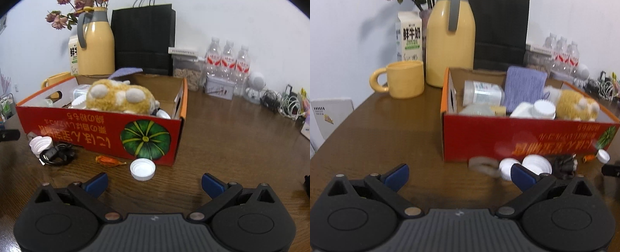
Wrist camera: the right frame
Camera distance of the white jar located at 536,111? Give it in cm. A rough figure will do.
About 23 centimetres.

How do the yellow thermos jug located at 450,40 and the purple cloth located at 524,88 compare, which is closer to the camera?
The purple cloth.

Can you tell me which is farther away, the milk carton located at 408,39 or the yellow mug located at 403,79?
The milk carton.

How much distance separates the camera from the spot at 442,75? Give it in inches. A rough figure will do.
About 16 inches.

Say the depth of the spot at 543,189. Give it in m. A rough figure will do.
About 0.08 metres.

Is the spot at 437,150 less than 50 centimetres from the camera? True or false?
True.

